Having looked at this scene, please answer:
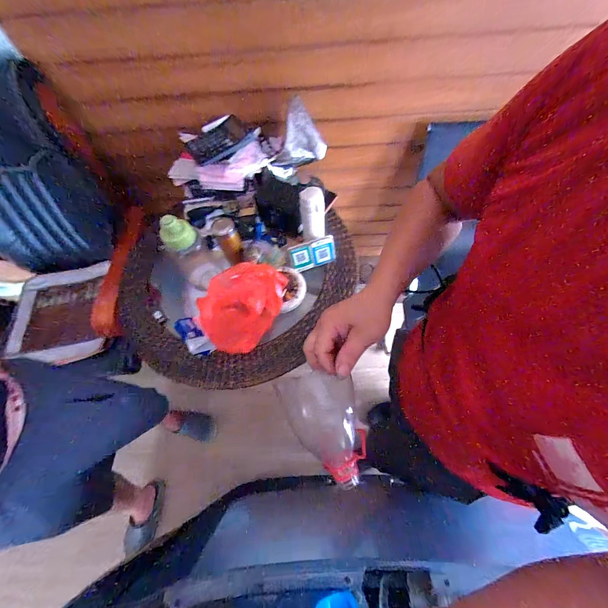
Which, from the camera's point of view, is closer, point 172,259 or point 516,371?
point 516,371

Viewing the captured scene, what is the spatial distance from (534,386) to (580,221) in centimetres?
26.2

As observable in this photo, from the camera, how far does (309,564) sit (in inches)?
21.48

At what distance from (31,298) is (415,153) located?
1781mm

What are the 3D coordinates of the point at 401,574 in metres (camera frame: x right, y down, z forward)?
(0.187, 0.519, 0.530)

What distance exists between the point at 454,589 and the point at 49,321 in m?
1.546

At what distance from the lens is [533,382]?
45.9 cm

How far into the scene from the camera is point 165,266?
31.87 inches

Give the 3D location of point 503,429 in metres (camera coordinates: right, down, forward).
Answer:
(0.338, 0.212, 0.467)

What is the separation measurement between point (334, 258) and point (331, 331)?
1.954 feet

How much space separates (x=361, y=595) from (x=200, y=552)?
0.334 m

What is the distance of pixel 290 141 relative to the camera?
0.901 m

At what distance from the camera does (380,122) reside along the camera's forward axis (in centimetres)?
99.0

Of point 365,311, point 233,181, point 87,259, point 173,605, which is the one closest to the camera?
point 365,311

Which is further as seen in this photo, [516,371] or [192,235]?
[192,235]

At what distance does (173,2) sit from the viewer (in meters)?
0.548

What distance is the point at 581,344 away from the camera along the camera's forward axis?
421 mm

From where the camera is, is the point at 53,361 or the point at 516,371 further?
the point at 53,361

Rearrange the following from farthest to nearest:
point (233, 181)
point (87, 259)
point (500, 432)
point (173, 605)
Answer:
1. point (87, 259)
2. point (233, 181)
3. point (173, 605)
4. point (500, 432)

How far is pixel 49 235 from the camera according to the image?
112.8 cm

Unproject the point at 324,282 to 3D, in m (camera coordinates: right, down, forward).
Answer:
(0.066, -0.067, 0.879)

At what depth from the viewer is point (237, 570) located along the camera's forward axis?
536mm

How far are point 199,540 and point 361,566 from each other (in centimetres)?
34.4
